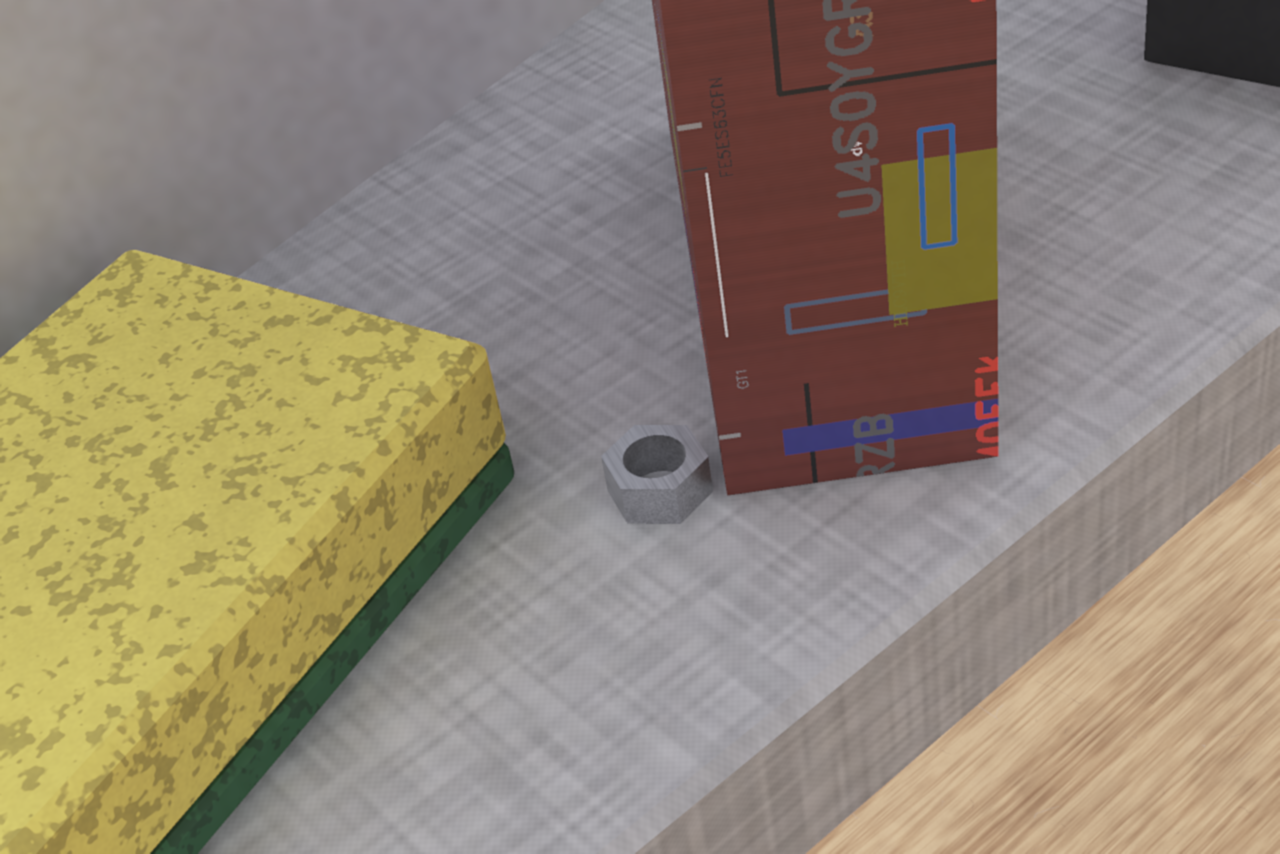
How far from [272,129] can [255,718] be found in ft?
0.387

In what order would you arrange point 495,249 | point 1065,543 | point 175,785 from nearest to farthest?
point 175,785 → point 1065,543 → point 495,249

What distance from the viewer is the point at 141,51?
28.0 cm

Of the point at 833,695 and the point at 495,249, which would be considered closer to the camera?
the point at 833,695

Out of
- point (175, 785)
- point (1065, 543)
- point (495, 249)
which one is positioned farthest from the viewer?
point (495, 249)

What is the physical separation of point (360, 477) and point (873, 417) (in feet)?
0.222

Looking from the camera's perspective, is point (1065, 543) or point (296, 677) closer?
point (296, 677)

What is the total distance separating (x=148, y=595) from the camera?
0.722 ft

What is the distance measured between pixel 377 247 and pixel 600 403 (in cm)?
6.0

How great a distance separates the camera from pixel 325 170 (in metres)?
0.319

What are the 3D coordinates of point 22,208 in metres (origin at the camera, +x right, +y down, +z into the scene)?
(-0.090, -0.032, 0.272)

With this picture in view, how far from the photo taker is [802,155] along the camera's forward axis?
0.220 metres

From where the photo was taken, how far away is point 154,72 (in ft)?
0.928

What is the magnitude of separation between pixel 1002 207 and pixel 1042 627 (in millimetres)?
72

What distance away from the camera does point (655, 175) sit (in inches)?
12.48

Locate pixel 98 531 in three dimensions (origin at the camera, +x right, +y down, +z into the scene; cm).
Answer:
(-6.6, 1.3, 23.0)

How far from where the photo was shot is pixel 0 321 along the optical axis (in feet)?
0.902

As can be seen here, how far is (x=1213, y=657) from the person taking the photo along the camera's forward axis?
1.377 meters

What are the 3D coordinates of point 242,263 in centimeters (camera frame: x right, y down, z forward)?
(-6.6, -2.7, 31.0)

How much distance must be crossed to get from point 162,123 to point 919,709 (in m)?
0.144

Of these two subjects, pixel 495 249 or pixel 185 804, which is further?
pixel 495 249

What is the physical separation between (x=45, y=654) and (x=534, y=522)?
69 mm

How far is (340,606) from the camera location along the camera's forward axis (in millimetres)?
233
